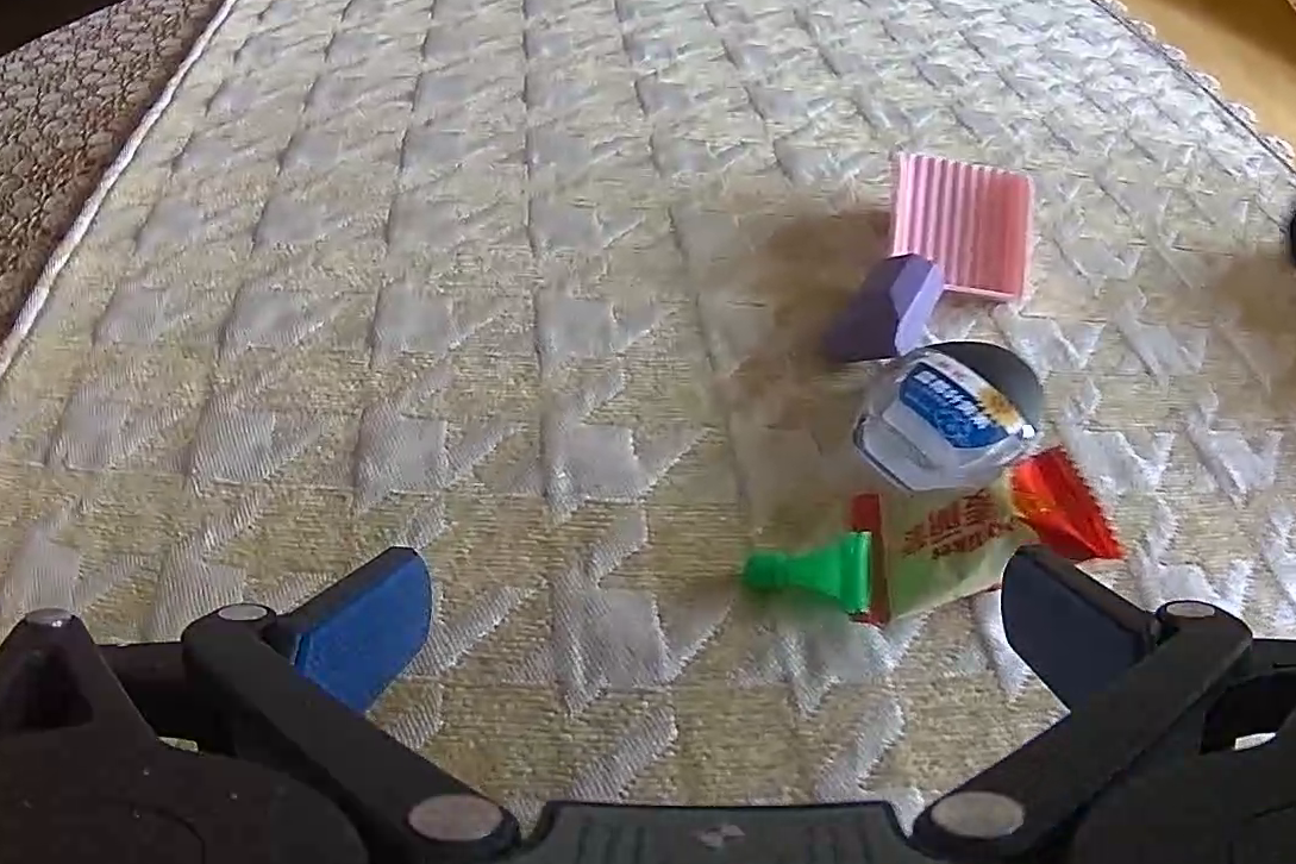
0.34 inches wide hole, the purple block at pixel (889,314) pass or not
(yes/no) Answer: No
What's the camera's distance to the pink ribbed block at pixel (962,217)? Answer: Approx. 10 inches
